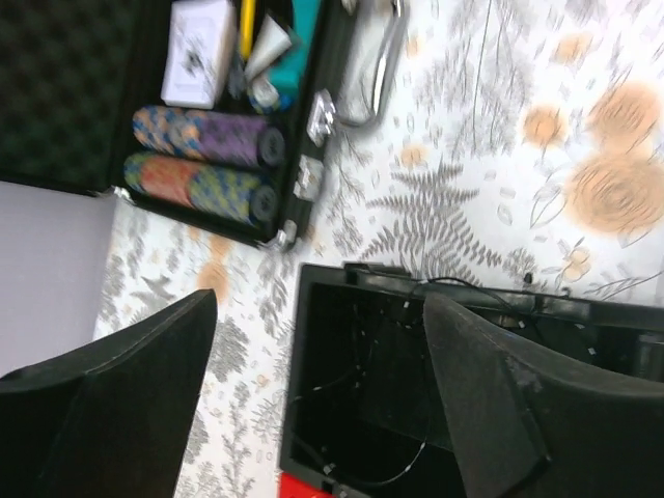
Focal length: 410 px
- Give me the range from the camera to the spot at x=109, y=171.
- around 15.7 in
- Is the spot at x=410, y=229 less than 22 in away from where the picture was taken?
- yes
- How much distance separates the camera from the spot at x=170, y=387?
- around 4.3 in
- Looking at this photo, what's the depth of the spot at x=91, y=68?
- around 14.7 in
- How far back from the lens is the spot at x=233, y=366?
- around 14.2 in
- The spot at x=398, y=98: more than 5 in from the lens or not?
- yes
- Depth estimate for the spot at x=234, y=337, please.
- around 14.2 in
